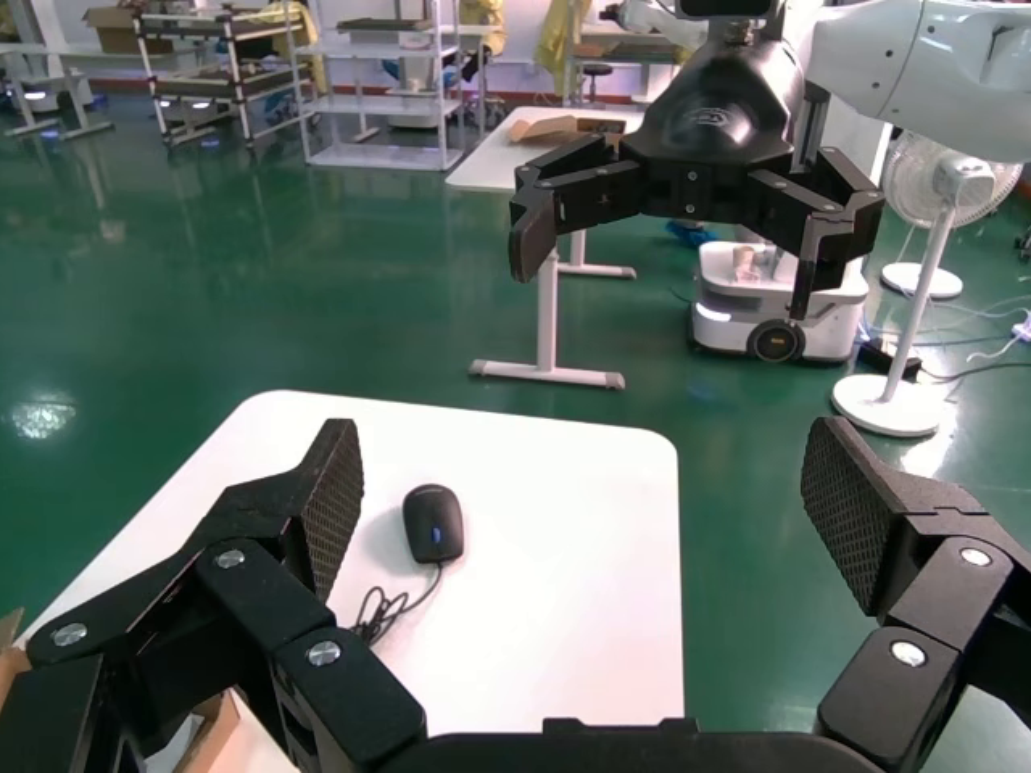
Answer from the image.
open gripper how much for the black mouse? Reply in plain English. The real-world width of the black mouse is close to 57 mm.
In this picture, how far from the camera is the black mouse? Reply in plain English. The estimated depth of the black mouse from the camera is 684 mm.
